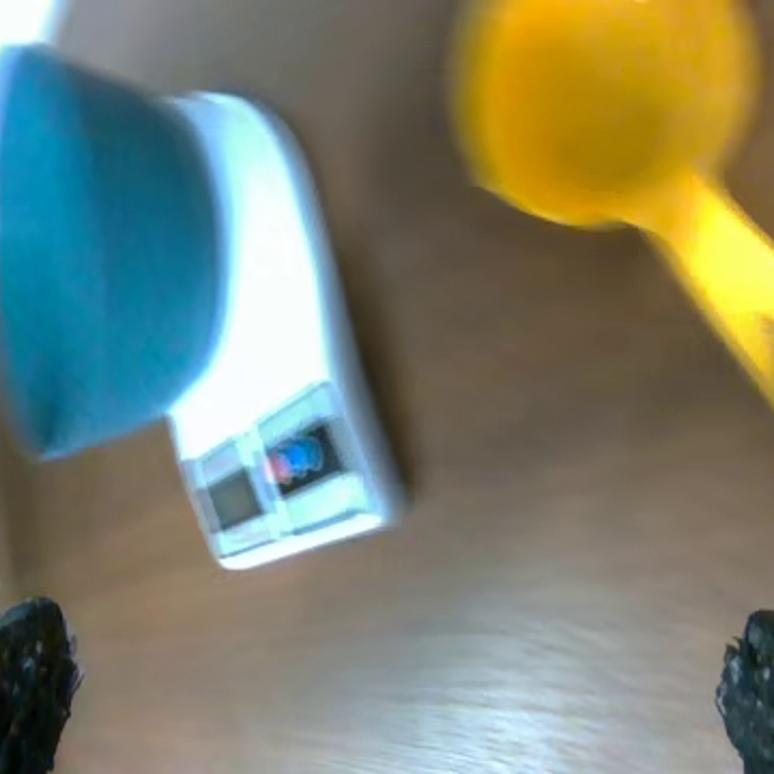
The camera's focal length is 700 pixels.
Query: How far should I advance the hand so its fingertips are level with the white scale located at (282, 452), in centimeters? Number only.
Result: 19.4
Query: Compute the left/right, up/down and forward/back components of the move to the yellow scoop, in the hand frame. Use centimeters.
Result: 4.9 to the right, then 6.7 up, then 12.1 forward
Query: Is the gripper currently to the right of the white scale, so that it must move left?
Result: yes
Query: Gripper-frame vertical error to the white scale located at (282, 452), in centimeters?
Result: 8.3 down
